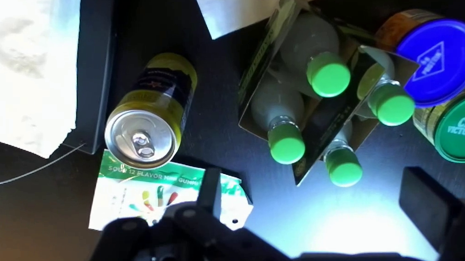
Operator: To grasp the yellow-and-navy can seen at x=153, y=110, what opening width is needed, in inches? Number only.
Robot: 2.0
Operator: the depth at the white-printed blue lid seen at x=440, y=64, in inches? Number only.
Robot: 12.7
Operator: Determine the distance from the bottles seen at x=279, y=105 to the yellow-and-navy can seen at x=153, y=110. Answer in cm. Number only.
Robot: 10.1
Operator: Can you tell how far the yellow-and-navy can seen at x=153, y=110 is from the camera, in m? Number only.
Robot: 0.246
